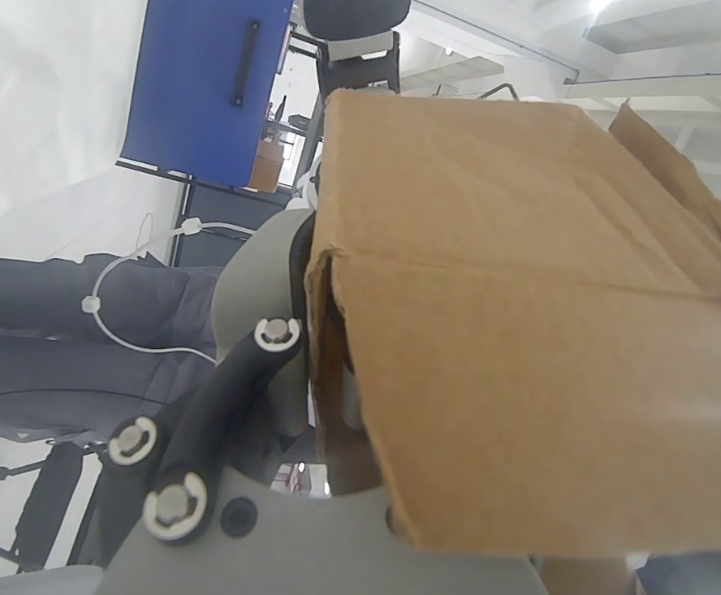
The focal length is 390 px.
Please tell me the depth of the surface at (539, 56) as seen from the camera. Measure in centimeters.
571.7
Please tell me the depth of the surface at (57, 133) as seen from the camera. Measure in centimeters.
32.9
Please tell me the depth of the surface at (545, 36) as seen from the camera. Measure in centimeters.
558.7
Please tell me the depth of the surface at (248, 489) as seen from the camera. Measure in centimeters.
6.5
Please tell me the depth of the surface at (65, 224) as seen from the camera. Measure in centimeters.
176.1
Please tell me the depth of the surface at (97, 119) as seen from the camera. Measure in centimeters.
40.5
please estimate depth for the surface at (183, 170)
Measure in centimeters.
61.0
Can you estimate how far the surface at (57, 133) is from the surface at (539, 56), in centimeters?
714.4
